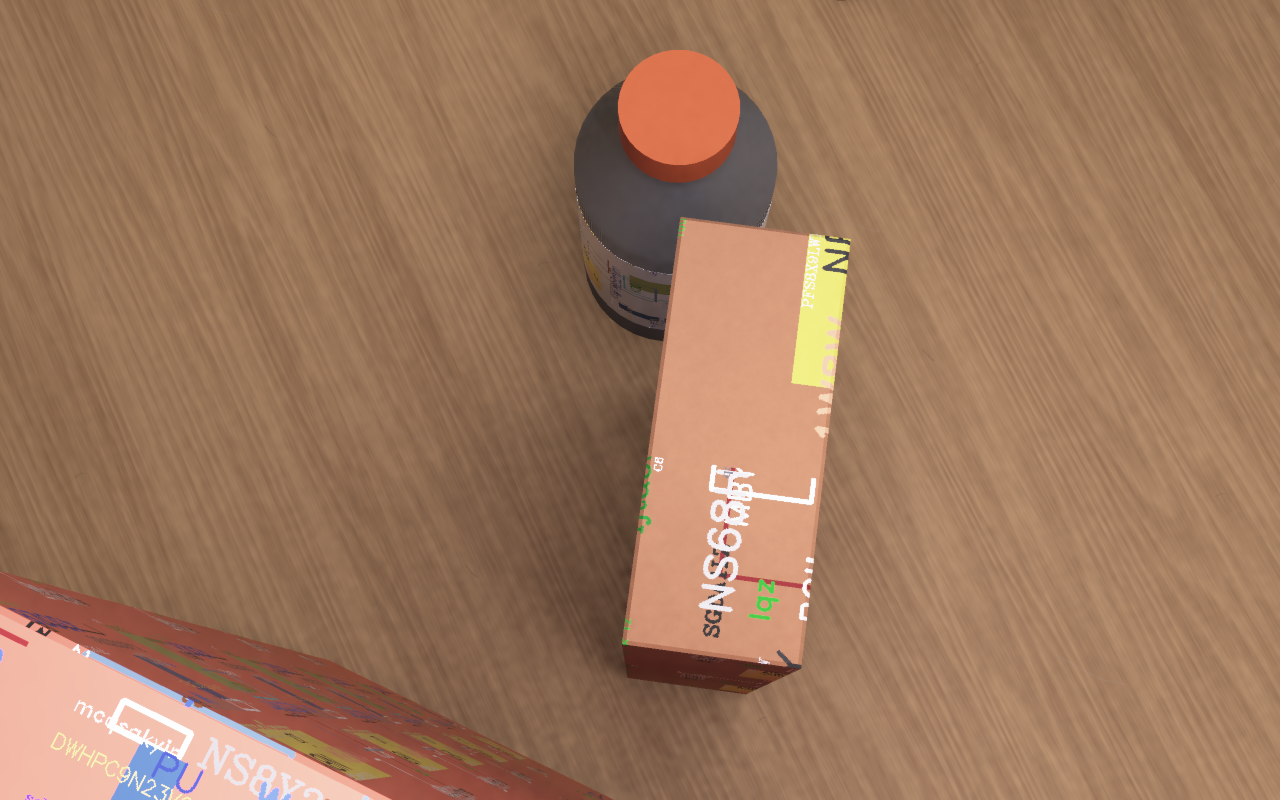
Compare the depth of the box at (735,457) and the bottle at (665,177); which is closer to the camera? The box
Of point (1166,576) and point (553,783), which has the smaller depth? Point (553,783)
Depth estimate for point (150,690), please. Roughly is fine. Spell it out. Nineteen centimetres
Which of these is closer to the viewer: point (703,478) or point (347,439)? Point (703,478)
